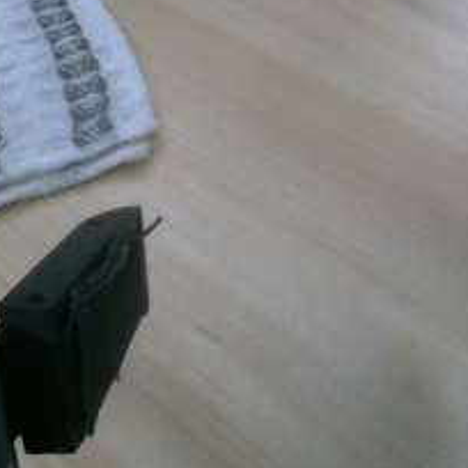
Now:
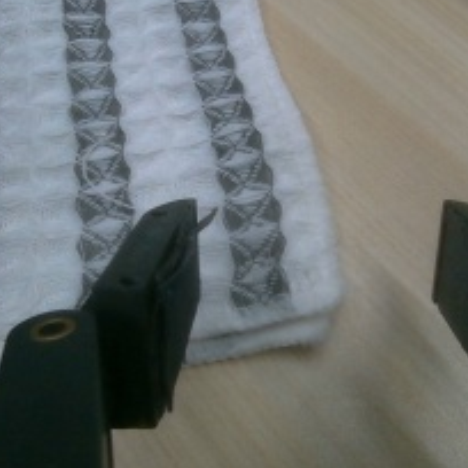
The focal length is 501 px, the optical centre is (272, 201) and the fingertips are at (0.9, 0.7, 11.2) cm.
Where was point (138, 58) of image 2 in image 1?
out of view
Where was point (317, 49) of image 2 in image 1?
out of view
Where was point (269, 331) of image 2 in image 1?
[103, 157]
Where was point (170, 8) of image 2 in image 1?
out of view
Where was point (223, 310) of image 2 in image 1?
[67, 150]
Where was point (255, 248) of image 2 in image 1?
[90, 111]
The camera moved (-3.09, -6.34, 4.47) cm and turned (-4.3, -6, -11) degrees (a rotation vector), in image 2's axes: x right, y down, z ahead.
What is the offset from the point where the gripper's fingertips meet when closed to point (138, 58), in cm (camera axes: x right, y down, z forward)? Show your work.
Match in image 1: out of view, so can't triangulate
Depth by eye ≈ 15.2 cm
Right of the camera = (x - centre x) · depth / focal length = (138 - 272) · 15.2 / 501 = -4.1 cm
Down from the camera = (y - centre y) · depth / focal length = (58 - 201) · 15.2 / 501 = -4.3 cm
Offset = (right, down, depth) - fingertips = (-4.1, -4.3, 15.2) - (0.9, 0.7, 11.2) = (-5.0, -5.0, 4.0) cm
Between the fingers? no
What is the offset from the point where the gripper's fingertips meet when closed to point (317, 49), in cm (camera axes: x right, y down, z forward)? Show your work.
Match in image 1: out of view, so can't triangulate
Depth by eye ≈ 15.6 cm
Right of the camera = (x - centre x) · depth / focal length = (317 - 272) · 15.6 / 501 = 1.4 cm
Down from the camera = (y - centre y) · depth / focal length = (49 - 201) · 15.6 / 501 = -4.7 cm
Offset = (right, down, depth) - fingertips = (1.4, -4.7, 15.6) - (0.9, 0.7, 11.2) = (0.5, -5.4, 4.4) cm
Between the fingers? no
